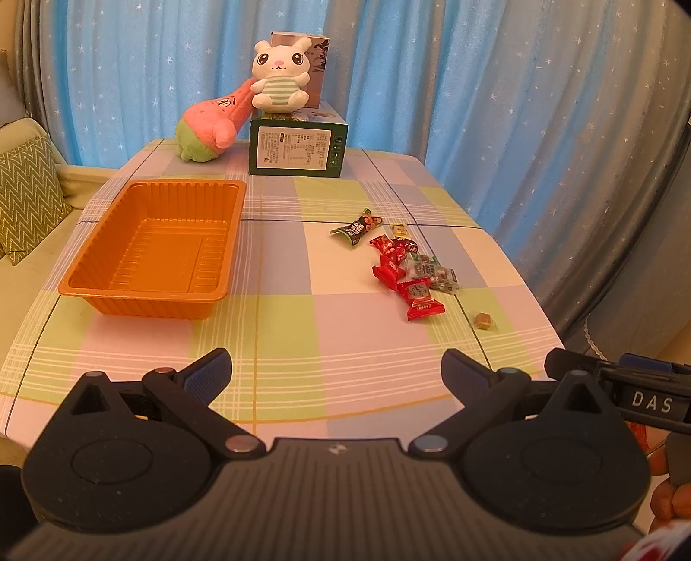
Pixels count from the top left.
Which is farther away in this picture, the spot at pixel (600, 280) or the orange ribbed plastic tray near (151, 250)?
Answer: the spot at pixel (600, 280)
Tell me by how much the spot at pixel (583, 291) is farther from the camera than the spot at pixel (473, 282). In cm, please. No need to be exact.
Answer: about 64cm
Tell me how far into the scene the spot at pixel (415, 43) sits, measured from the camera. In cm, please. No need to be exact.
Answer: about 74cm
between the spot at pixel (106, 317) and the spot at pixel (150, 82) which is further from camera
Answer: the spot at pixel (150, 82)
